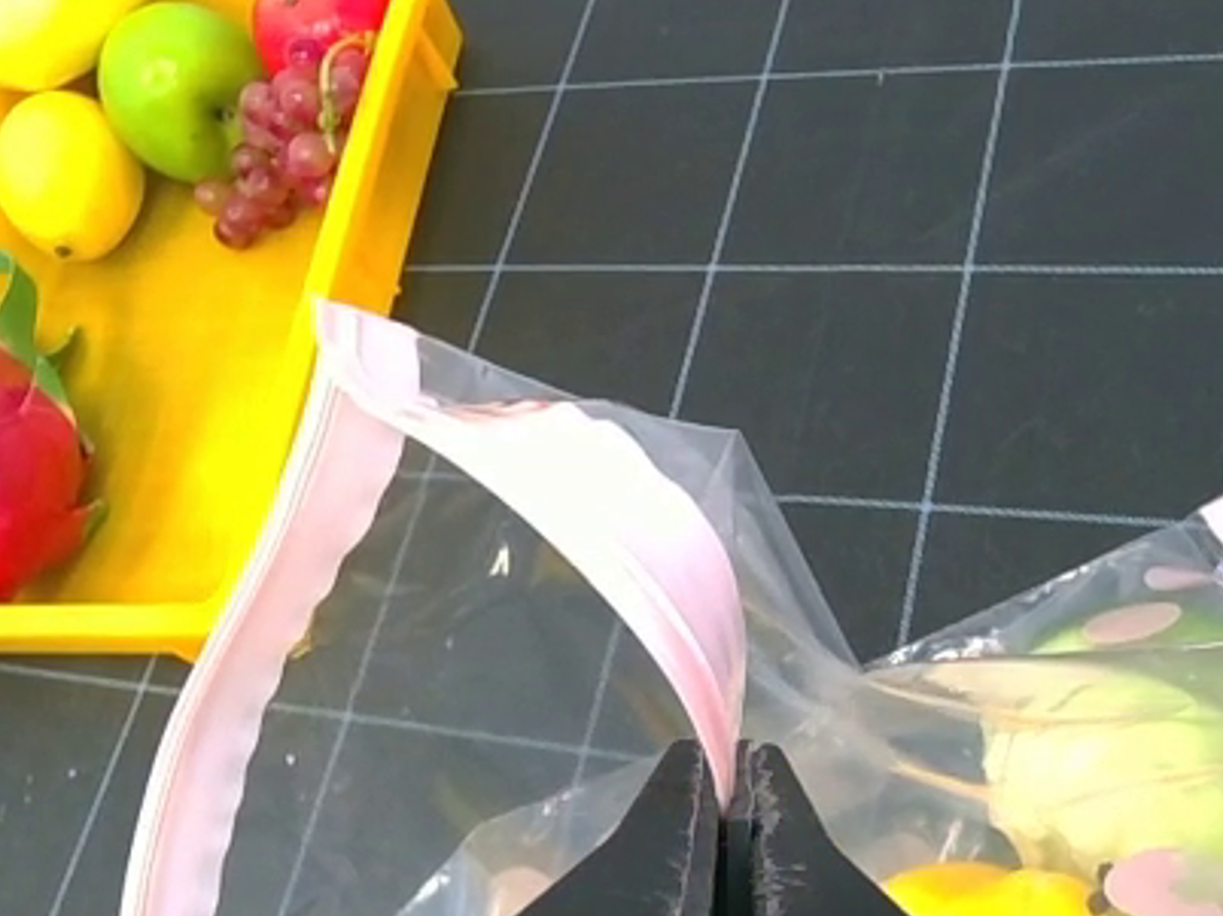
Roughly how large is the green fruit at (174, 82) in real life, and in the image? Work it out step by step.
Physical size ≈ 7.8 cm
Opposite edges: (145, 163), (203, 7)
Size in pixels = sqrt((203 - 145)^2 + (163 - 7)^2) = 166 px
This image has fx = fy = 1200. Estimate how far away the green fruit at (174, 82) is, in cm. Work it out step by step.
Depth = focal length * physical size / size in pixels = 1200 * 7.8 / 166 = 56.4 cm
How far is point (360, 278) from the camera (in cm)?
51.7
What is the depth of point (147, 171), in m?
0.62
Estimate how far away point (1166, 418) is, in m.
0.43
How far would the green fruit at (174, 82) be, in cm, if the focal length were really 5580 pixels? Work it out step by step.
Depth = focal length * physical size / size in pixels = 5580 * 7.8 / 166 = 262.2 cm
